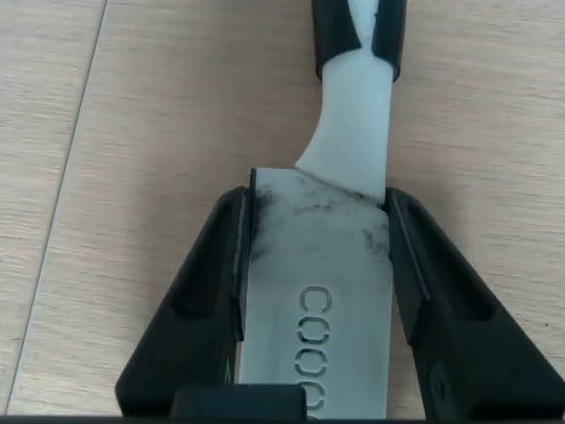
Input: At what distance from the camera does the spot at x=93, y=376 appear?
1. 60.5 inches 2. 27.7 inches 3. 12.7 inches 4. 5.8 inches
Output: 4
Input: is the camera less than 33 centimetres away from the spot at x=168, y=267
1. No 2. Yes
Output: 2
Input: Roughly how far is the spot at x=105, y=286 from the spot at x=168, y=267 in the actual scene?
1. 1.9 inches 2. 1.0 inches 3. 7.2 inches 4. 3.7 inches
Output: 2
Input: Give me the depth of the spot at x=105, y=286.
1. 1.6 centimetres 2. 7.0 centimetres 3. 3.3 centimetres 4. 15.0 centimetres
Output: 4
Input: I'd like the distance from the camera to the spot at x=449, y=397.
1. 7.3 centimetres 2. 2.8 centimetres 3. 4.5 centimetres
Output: 1
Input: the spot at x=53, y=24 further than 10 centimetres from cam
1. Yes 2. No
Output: 1
